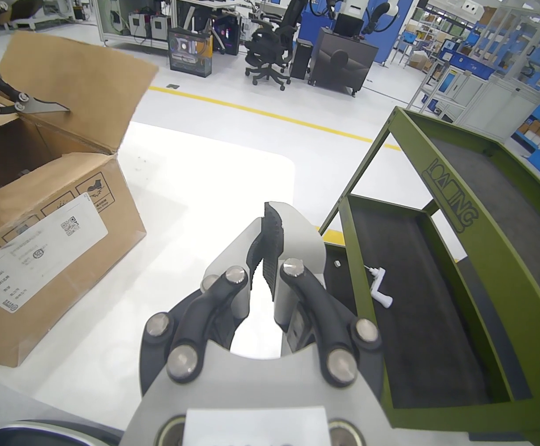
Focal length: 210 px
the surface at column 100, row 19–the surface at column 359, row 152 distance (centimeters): 362.1
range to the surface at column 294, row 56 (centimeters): 291.1
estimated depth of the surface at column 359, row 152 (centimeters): 207.1
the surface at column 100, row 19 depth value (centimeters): 238.4
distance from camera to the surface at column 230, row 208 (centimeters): 44.2
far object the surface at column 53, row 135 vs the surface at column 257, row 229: surface at column 53, row 135
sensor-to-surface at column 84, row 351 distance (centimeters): 25.1
